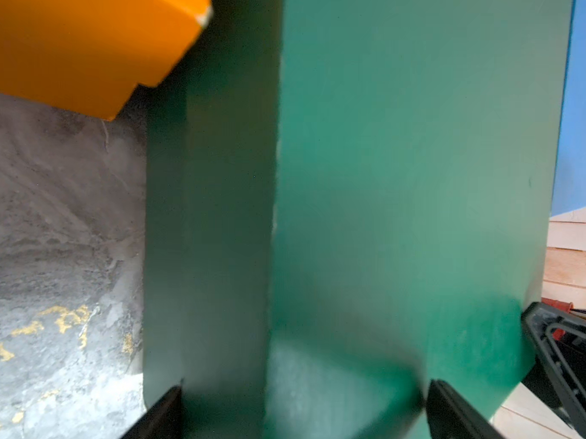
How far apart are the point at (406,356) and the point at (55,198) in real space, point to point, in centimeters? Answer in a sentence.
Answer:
As the crow flies, the point at (406,356) to the point at (55,198) is 15.6 cm.
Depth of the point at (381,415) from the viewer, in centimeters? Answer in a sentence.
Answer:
The distance between the lens and the point at (381,415) is 7.9 cm.
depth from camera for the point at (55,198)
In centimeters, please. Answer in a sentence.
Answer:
The range from the camera to the point at (55,198) is 13.4 cm.
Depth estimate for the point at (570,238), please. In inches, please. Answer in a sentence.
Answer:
Measured from the camera, the point at (570,238) is 20.2 in away.
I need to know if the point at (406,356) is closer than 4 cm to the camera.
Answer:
no
